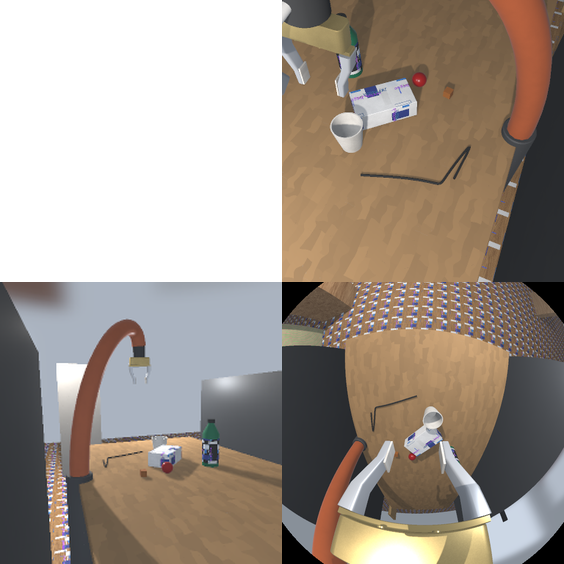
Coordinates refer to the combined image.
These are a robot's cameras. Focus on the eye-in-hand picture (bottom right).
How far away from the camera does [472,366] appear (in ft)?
1.249

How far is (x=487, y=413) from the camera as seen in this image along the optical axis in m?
0.488

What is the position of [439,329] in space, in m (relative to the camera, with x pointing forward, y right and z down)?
(0.818, 0.172, -0.984)

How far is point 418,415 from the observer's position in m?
0.478

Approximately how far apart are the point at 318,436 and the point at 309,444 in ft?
0.250

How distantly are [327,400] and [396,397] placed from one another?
0.389 metres

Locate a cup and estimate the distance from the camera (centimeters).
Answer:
[432,418], 47.3 centimeters

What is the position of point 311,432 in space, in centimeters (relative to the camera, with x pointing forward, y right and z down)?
(29.4, -49.8, 4.2)

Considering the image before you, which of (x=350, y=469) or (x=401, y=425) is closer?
(x=350, y=469)

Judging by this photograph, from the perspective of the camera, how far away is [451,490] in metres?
0.849

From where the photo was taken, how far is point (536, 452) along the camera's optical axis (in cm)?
27.9

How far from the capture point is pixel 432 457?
1.987 feet

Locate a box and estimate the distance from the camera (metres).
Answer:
(422, 440), 0.473 metres

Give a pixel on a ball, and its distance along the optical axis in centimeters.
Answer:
(412, 457), 54.8 centimeters

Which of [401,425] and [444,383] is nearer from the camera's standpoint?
[444,383]

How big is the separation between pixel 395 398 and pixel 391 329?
0.979 metres

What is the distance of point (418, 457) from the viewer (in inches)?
23.81

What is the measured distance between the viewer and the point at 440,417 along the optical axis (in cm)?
42.4

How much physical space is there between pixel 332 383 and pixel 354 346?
0.837 ft

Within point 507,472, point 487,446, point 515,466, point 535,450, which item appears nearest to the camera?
point 535,450
